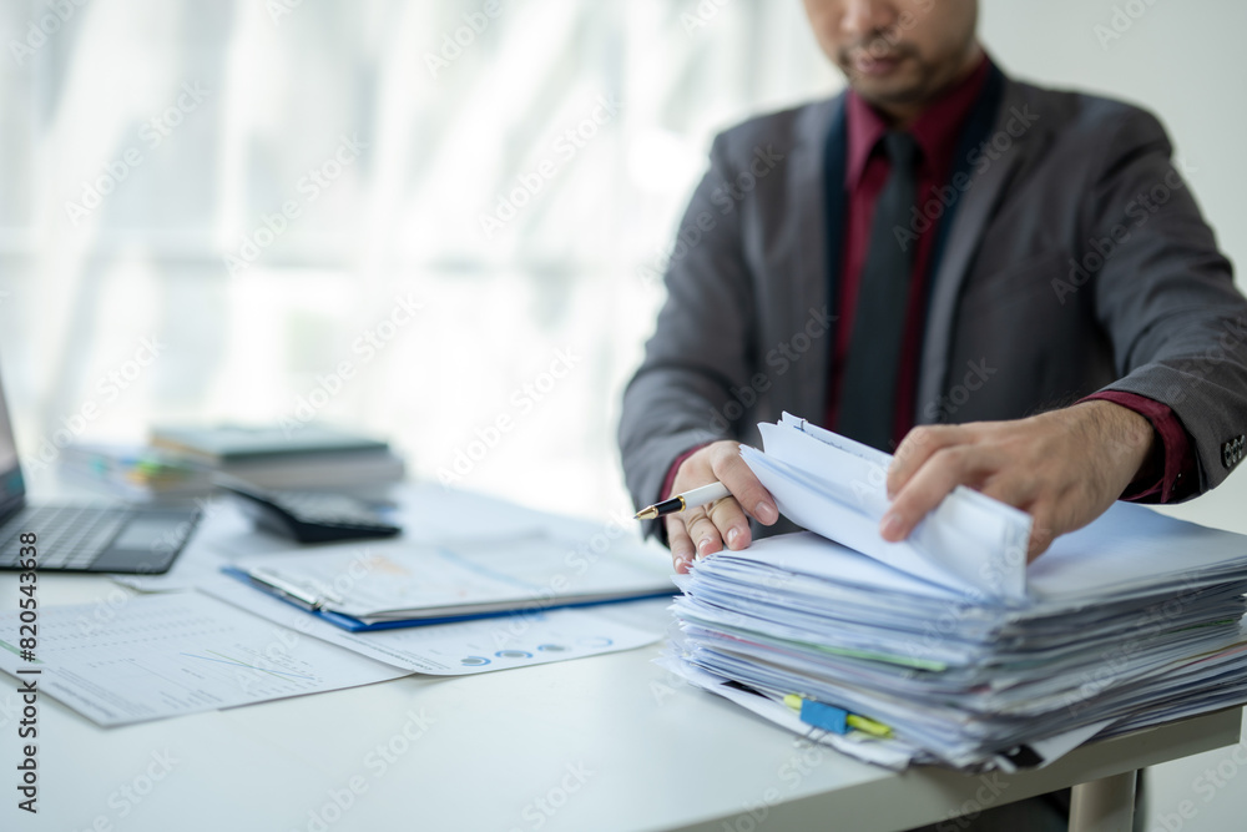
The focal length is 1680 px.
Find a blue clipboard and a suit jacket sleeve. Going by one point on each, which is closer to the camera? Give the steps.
Blue clipboard: pixel (404, 623), depth ≈ 114.5 cm
Suit jacket sleeve: pixel (693, 342), depth ≈ 155.2 cm
Comparison: 114.5 < 155.2
Closer to the camera: blue clipboard
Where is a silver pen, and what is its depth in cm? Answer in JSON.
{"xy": [685, 502], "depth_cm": 108.7}
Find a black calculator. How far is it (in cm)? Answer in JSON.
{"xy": [309, 513], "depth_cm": 142.2}
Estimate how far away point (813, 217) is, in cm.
158.4
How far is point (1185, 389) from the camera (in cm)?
109.0
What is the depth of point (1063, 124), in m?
1.55
